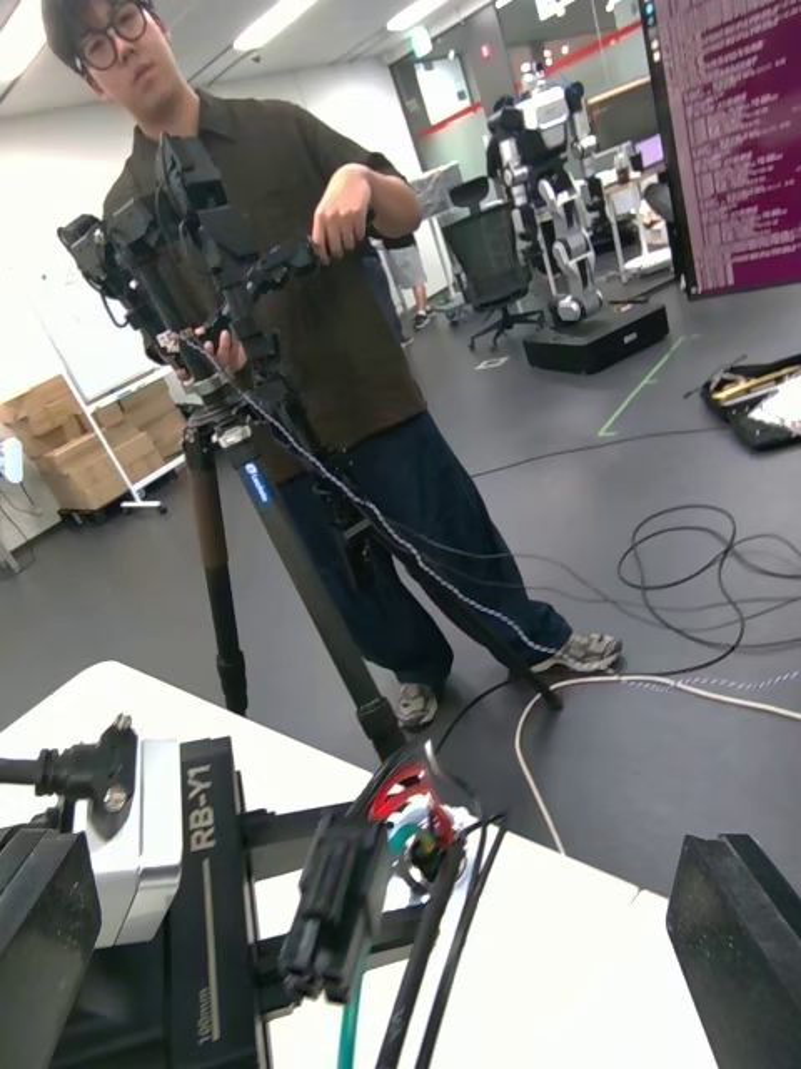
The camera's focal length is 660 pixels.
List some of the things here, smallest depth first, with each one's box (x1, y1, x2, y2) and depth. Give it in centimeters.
black tripod: [65, 139, 561, 758]; 72.2 cm
black eyeglasses: [78, 2, 147, 72]; 103.1 cm
large monitor: [639, 0, 801, 297]; 118.7 cm
black tool bag: [701, 354, 801, 451]; 233.4 cm
whiteboard: [30, 252, 154, 403]; 423.6 cm
cardboard box: [27, 393, 82, 438]; 429.3 cm
cardboard box: [0, 376, 73, 424]; 429.8 cm
cardboard box: [40, 433, 110, 473]; 430.9 cm
cardboard box: [93, 403, 125, 431]; 438.7 cm
black office chair: [442, 179, 546, 351]; 443.3 cm
cardboard box: [43, 468, 127, 511]; 445.2 cm
large monitor: [587, 79, 659, 152]; 450.4 cm
cardboard box: [115, 433, 162, 474]; 453.7 cm
cardboard box: [120, 381, 175, 429]; 457.3 cm
cardboard box: [142, 409, 185, 459]; 465.8 cm

